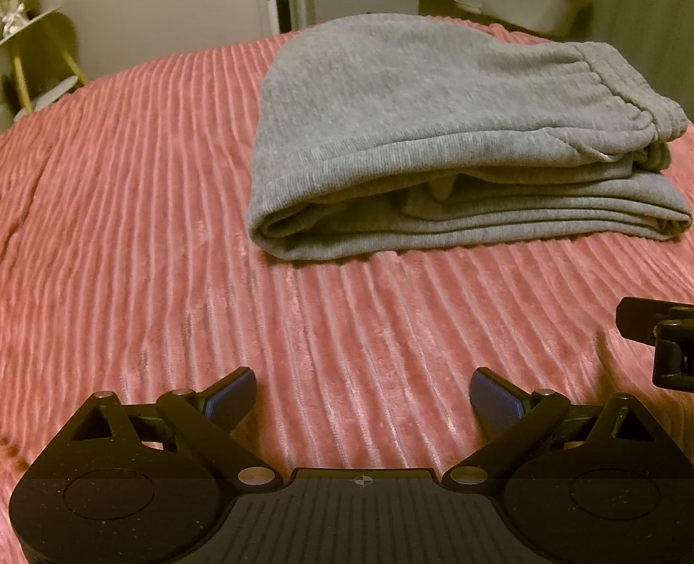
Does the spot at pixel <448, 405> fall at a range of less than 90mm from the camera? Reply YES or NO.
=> NO.
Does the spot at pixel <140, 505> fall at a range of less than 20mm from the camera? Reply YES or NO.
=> NO.
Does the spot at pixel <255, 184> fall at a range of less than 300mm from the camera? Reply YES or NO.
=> YES.
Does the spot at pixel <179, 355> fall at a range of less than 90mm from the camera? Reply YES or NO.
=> NO.
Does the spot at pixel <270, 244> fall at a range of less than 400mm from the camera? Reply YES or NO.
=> YES.
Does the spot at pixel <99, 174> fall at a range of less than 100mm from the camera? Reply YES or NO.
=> NO.
